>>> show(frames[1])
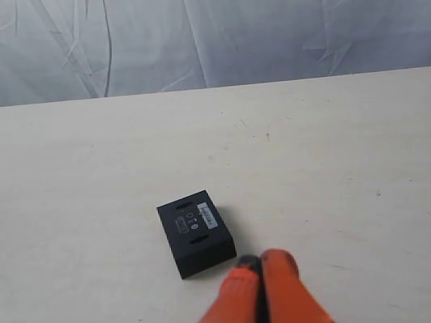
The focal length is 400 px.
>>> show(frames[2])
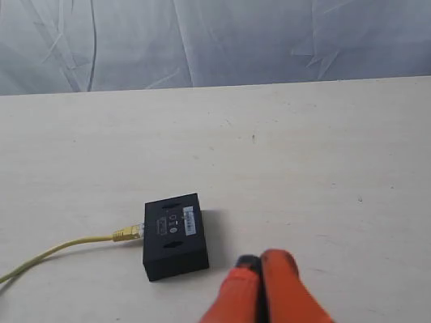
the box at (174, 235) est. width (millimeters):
55
